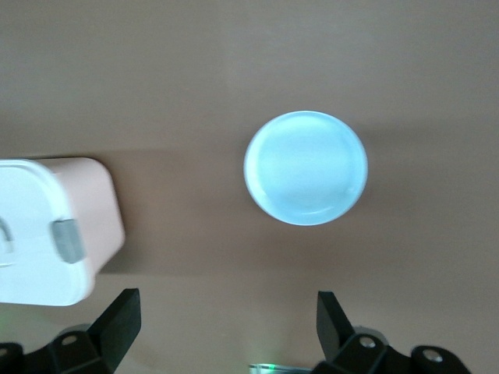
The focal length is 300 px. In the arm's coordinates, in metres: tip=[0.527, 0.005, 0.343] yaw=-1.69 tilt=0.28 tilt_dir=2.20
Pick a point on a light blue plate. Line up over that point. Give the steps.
Light blue plate: pixel (306, 160)
Going straight down, the gripper lands at: (286, 161)
Offset right in the image ≈ 0.031 m
Offset up in the image ≈ 0.005 m
Image right, in the arm's axes = (cos(yaw), sin(yaw)) = (cos(-1.69), sin(-1.69)) = (-0.119, -0.993)
Image up, in the arm's axes = (-sin(yaw), cos(yaw)) = (0.993, -0.119)
Move = offset right · image right + offset up · image up = 0.031 · (-0.119, -0.993) + 0.005 · (0.993, -0.119) = (0.001, -0.031) m
Goal = tip + move = (0.527, 0.005) + (0.001, -0.031) = (0.528, -0.026) m
Length of the move = √(0.001² + (-0.031)²) = 0.031 m
Lined up before the move (within 0.02 m)? 0.031 ≥ 0.02, so no
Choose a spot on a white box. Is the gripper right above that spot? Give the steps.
White box: pixel (61, 226)
Going straight down, the gripper lands at: (286, 161)
Offset right in the image ≈ -0.298 m
Offset up in the image ≈ -0.068 m
Image right, in the arm's axes = (cos(yaw), sin(yaw)) = (cos(-1.69), sin(-1.69)) = (-0.119, -0.993)
Image up, in the arm's axes = (-sin(yaw), cos(yaw)) = (0.993, -0.119)
Move = offset right · image right + offset up · image up = -0.298 · (-0.119, -0.993) + (-0.068) · (0.993, -0.119) = (-0.032, 0.304) m
Goal = tip + move = (0.527, 0.005) + (-0.032, 0.304) = (0.495, 0.309) m
Length of the move = √((-0.032)² + 0.304²) = 0.306 m
Lined up (within 0.02 m)? 0.306 ≥ 0.02, so no
